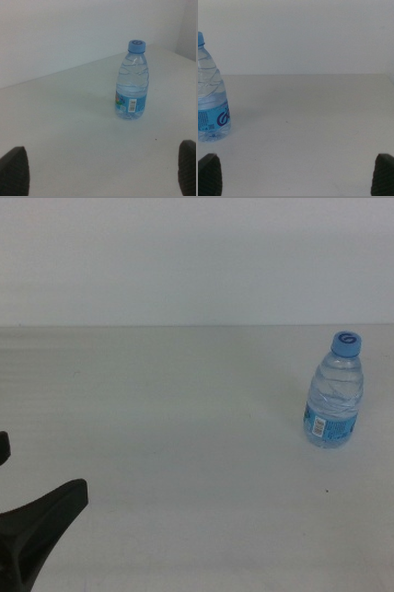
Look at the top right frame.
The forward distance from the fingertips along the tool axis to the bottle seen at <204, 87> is ten inches.
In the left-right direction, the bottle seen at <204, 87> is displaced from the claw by five inches left.
